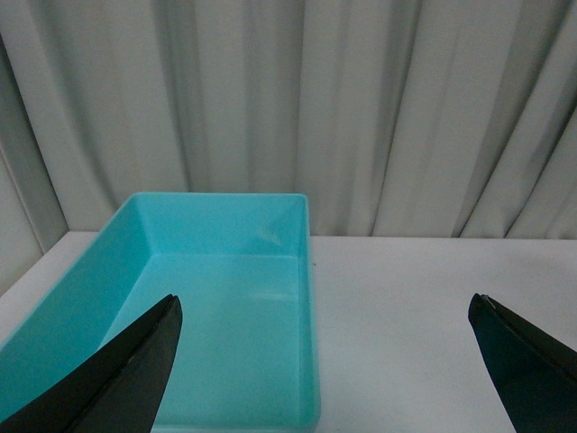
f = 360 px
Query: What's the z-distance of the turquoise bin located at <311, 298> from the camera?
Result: ~12 inches.
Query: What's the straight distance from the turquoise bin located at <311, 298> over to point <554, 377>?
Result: ~10 inches.
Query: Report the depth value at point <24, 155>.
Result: ~19 inches.
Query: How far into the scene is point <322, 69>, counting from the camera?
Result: ~17 inches.
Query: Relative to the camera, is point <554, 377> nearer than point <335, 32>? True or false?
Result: True.
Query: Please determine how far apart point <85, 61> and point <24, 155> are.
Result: ~6 inches.
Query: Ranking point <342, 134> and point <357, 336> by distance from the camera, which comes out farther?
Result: Point <342, 134>.
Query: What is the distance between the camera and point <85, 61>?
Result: ~18 inches.
